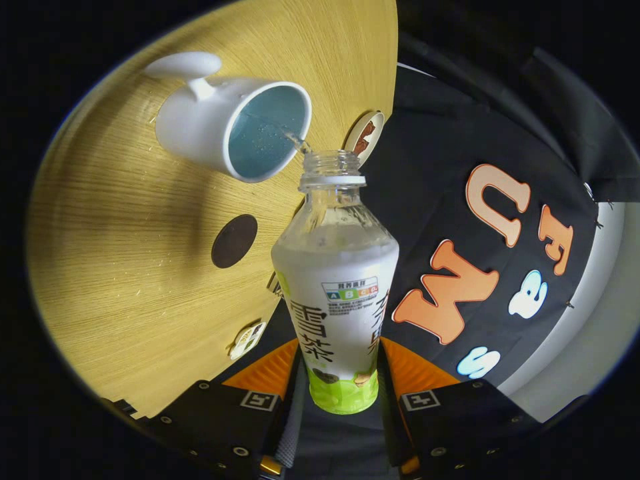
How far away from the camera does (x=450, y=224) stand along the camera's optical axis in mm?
658

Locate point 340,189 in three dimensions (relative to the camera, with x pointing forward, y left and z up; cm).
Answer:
(9.1, -0.8, 2.5)

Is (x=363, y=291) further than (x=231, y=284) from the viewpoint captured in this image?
No

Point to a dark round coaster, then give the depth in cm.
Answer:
[234, 241], 36.6 cm

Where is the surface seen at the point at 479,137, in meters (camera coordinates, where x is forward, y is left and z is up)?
(0.642, -0.655, 0.520)

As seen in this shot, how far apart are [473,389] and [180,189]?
0.301 m

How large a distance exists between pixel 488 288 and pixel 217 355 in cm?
98.8

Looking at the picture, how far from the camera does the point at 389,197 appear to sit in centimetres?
70.7

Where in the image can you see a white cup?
(231, 123)

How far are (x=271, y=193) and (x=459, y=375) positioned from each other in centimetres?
104.8

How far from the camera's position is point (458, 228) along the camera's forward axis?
65.1 cm

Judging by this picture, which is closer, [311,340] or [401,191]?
[311,340]

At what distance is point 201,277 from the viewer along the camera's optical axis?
331mm

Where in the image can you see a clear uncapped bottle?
(337, 281)

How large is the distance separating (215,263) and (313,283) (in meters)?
0.325

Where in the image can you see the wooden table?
[131,266]

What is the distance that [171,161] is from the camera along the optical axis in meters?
0.167

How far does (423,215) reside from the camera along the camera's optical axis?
0.679m

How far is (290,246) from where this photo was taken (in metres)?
0.088

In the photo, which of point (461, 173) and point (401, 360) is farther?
point (461, 173)

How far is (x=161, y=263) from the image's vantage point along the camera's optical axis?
225 mm
